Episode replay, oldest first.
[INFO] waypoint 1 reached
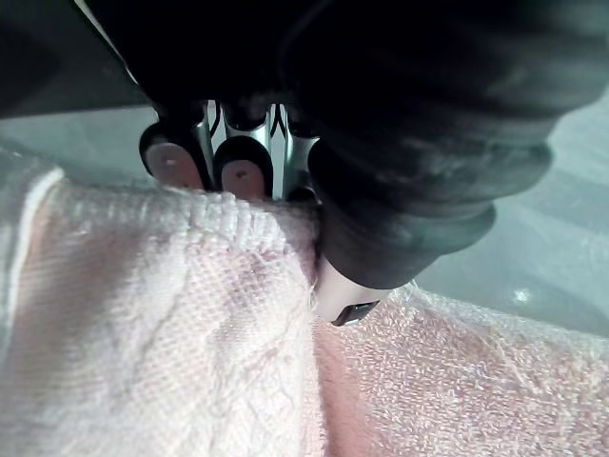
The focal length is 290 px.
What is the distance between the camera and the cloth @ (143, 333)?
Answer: 93 millimeters
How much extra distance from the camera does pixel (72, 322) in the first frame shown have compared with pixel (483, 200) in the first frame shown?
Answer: 26 millimeters
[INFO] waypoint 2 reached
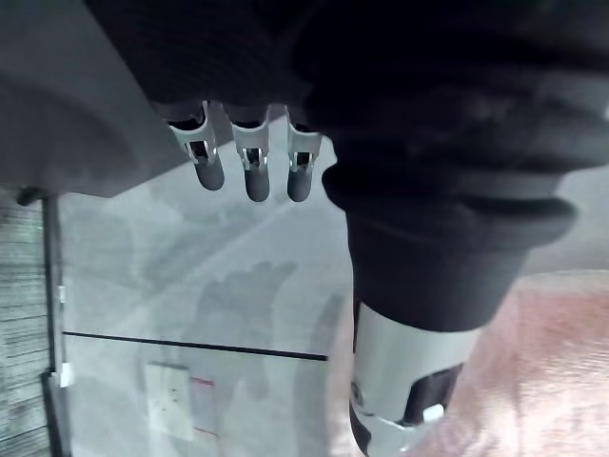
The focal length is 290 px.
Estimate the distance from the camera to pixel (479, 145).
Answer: 45 millimeters
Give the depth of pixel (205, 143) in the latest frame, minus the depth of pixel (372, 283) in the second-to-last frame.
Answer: 63 millimeters
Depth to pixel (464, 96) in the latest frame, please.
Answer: 44 millimeters
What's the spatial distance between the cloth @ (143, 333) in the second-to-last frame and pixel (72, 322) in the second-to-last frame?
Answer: 23 millimeters
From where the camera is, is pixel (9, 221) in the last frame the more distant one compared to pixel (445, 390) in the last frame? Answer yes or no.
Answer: yes
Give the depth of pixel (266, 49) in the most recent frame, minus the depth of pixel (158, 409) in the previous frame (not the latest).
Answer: -42 millimeters
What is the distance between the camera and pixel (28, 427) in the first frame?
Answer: 81 millimeters
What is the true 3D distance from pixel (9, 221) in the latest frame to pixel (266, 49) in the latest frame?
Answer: 728 millimeters
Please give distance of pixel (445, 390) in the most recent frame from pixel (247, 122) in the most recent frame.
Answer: 126 millimeters
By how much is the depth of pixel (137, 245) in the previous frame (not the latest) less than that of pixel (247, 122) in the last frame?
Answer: 30 millimeters
